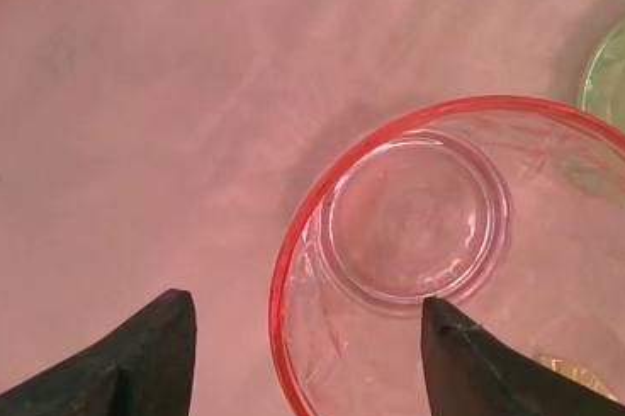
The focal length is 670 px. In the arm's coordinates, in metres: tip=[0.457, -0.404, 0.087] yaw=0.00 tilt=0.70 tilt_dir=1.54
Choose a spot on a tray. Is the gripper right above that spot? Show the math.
Tray: at (70, 70)
Spot straight below the gripper: (304, 246)
Gap right in the image ≈ -0.071 m
Gap up in the image ≈ 0.056 m
Image right, in the arm's axes = (cos(yaw), sin(yaw)) = (cos(0.00), sin(0.00)) = (1.000, 0.000)
Image up, in the arm's axes = (-sin(yaw), cos(yaw)) = (0.000, 1.000)
Move = gap right · image right + gap up · image up = -0.071 · (1.000, 0.000) + 0.056 · (0.000, 1.000) = (-0.071, 0.056) m
Target = tip + move = (0.457, -0.404) + (-0.071, 0.056) = (0.386, -0.348) m
Distance to move = √((-0.071)² + 0.056²) = 0.090 m
Lined up (within 0.02 m)? 0.090 ≥ 0.02, so no
